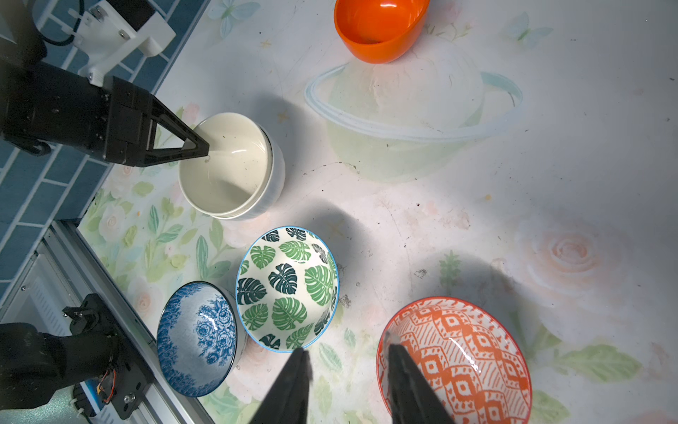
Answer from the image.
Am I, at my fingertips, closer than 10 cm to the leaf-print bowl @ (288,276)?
No

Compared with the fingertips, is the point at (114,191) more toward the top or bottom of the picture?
Top

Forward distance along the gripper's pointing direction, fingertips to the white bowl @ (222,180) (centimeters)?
23.4 cm

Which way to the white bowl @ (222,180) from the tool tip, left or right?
Left

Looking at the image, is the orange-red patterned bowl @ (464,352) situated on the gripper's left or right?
Right

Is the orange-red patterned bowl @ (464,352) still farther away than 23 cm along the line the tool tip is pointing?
No

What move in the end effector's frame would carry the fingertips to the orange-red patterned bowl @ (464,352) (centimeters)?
12.0 cm to the right, then 12.6 cm down, then 9.4 cm forward

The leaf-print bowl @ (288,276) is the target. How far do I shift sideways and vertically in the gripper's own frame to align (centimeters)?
6.9 cm to the left, then 10.7 cm down

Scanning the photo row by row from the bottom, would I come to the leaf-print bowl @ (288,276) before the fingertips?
No

